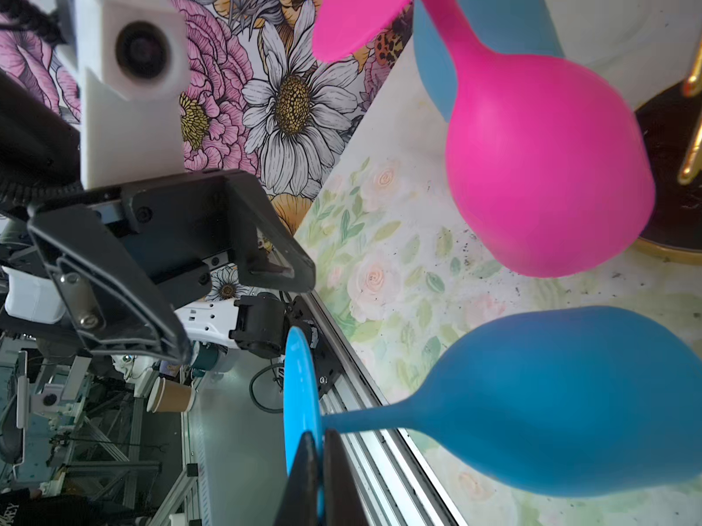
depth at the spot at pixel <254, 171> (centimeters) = 65.5
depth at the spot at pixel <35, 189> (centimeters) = 15.6
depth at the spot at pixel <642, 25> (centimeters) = 34.8
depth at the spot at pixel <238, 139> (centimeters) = 61.3
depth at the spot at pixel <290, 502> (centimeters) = 6.2
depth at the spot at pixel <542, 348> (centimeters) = 13.1
